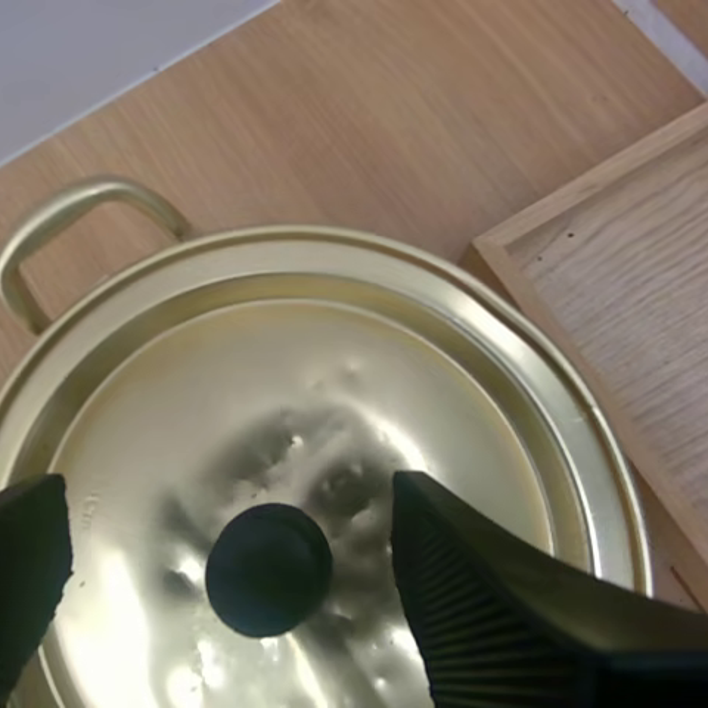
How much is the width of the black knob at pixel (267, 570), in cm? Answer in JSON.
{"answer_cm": 2.8}
